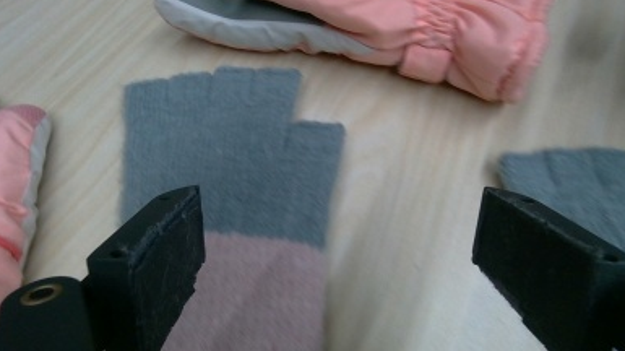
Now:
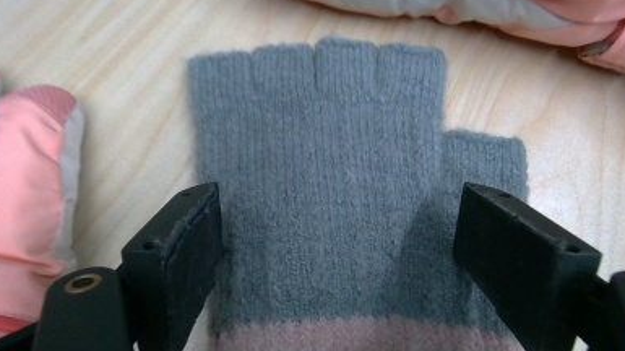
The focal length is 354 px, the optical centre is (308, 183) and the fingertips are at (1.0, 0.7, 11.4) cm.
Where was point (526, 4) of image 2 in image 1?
[345, 38]
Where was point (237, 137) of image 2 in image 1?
[151, 133]
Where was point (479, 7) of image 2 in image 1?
[319, 42]
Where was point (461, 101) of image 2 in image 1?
[315, 106]
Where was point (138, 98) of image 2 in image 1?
[90, 112]
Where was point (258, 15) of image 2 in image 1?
[180, 54]
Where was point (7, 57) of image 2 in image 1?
[2, 88]
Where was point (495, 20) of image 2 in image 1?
[333, 50]
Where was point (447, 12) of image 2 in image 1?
[304, 46]
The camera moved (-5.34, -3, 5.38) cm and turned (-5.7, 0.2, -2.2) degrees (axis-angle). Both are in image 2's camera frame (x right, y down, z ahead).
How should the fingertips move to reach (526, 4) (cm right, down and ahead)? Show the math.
Match in image 1: (345, 38)
Lens distortion: small
Corrected for the turn = (345, 38) rotated by (5.7, -0.2, 2.2) degrees = (352, -3)
Shift in x = 352 - 526 = -174 px
Pixels from centre = 352 - 308 = 44 px
Depth = (focal length * move right - pixels from centre * move ahead) / shift = (354 * (-5.34) - 44 * 5.38) / (-174) = (-1890.36 - 236.72) / (-174) = -2127.08 / (-174) = 12.2 cm
Right of the camera ~ 7.6 cm
Down from the camera ~ -6.3 cm
From the fingertips = (right, down, depth) - fingertips = (7.6, -6.3, 12.2) - (1.0, 0.7, 11.4) = (6.6, -7.0, 0.8) cm
Between the fingers? no
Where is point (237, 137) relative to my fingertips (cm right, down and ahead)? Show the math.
Match in image 1: (151, 133)
Lens distortion: small
Corrected for the turn = (151, 133) rotated by (5.7, -0.2, 2.2) degrees = (149, 90)
Shift in x = 149 - 237 = -88 px
Pixels from centre = 149 - 308 = -159 px
Depth = (focal length * move right - pixels from centre * move ahead) / shift = (354 * (-5.34) - (-159) * 5.38) / (-88) = (-1890.36 - (-855.42)) / (-88) = -1034.94 / (-88) = 11.8 cm
Right of the camera = (x - centre x) * depth / focal length = (237 - 308) * 11.8 / 354 = -2.4 cm
Down from the camera = (y - centre y) * depth / focal length = (137 - 183) * 11.8 / 354 = -1.5 cm
From the fingertips = (right, down, depth) - fingertips = (-2.4, -1.5, 11.8) - (1.0, 0.7, 11.4) = (-3.4, -2.2, 0.4) cm
Between the fingers? no
